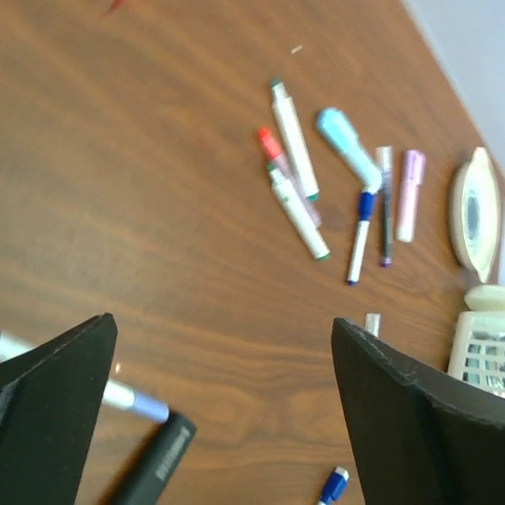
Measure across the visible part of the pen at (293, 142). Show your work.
Actual span ~ 10.9 cm
Edges: (275, 79), (311, 200)
Span in the image = sqrt((311 - 275)**2 + (200 - 79)**2) = 126 px
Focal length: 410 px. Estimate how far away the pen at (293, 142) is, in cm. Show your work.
Depth = focal length * actual span / span in the image = 410 * 10.9 / 126 = 35.5 cm
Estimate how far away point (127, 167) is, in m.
0.255
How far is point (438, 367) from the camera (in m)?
0.613
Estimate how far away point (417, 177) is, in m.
0.517
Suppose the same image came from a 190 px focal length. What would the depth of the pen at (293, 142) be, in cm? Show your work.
Depth = focal length * actual span / span in the image = 190 * 10.9 / 126 = 16.4 cm
